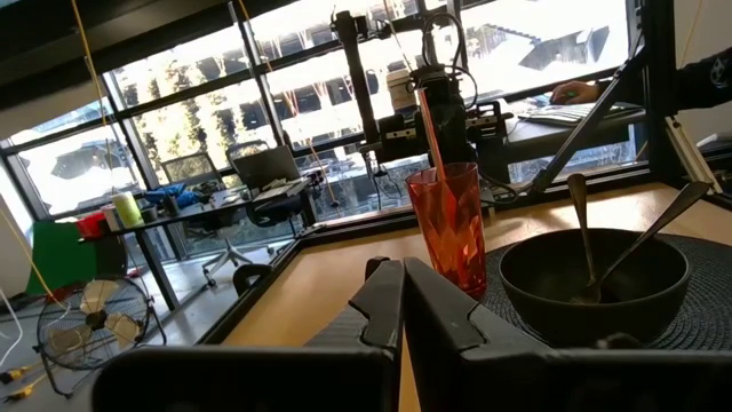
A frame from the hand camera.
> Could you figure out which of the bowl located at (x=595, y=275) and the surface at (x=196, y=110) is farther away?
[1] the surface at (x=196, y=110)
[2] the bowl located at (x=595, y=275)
[1] the surface at (x=196, y=110)
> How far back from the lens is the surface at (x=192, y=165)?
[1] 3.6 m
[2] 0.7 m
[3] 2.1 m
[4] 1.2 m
[1] 3.6 m
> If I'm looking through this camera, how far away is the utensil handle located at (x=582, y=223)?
0.4 m
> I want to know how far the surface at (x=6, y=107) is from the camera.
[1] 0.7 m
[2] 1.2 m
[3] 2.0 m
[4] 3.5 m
[4] 3.5 m
